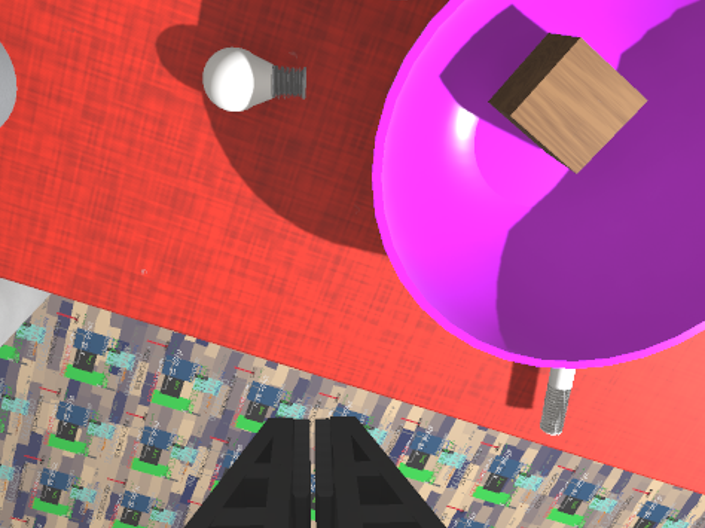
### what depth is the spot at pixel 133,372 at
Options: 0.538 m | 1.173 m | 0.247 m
1.173 m

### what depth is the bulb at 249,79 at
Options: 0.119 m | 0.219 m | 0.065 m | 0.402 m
0.219 m

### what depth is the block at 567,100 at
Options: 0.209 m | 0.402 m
0.209 m

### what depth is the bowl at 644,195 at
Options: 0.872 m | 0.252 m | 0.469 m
0.252 m

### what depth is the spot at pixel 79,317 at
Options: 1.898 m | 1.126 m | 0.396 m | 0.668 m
1.126 m

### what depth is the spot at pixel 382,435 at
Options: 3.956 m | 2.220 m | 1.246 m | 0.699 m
1.246 m

